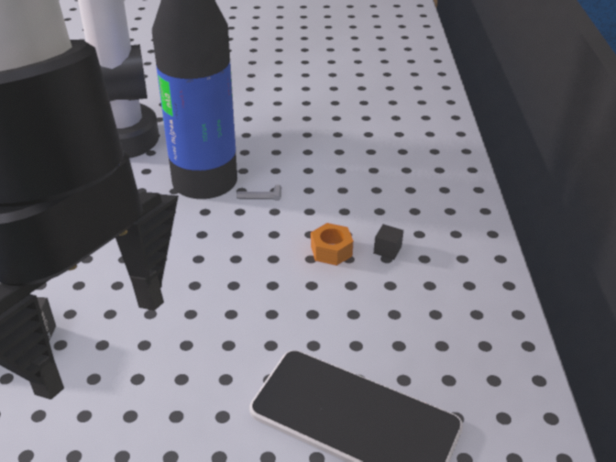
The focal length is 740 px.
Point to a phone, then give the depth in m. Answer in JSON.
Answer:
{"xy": [352, 414], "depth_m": 0.596}

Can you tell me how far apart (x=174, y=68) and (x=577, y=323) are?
1.685ft

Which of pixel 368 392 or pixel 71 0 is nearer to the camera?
pixel 368 392

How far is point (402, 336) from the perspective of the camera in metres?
0.67

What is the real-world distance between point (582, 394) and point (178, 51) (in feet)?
1.84

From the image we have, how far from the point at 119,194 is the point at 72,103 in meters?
0.06

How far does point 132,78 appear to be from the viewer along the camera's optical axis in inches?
32.35

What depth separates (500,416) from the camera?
23.92 inches

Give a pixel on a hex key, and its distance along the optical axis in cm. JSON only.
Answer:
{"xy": [261, 194], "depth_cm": 81.6}

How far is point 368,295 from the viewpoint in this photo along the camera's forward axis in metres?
0.71

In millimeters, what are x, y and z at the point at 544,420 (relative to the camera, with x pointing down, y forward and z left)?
(152, 606, -190)

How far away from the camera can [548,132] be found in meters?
0.92

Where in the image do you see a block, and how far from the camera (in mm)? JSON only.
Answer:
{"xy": [388, 241], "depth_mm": 736}

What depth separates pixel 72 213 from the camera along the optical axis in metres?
0.31

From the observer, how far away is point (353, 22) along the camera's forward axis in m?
1.17

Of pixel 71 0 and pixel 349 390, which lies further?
pixel 71 0

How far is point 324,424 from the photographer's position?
1.929 feet

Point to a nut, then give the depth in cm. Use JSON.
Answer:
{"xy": [329, 237], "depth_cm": 76.0}

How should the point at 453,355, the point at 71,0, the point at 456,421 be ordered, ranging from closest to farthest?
1. the point at 456,421
2. the point at 453,355
3. the point at 71,0

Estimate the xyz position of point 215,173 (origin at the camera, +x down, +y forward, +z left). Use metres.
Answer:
(-0.062, 0.802, 0.101)

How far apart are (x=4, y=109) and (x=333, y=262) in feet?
1.60
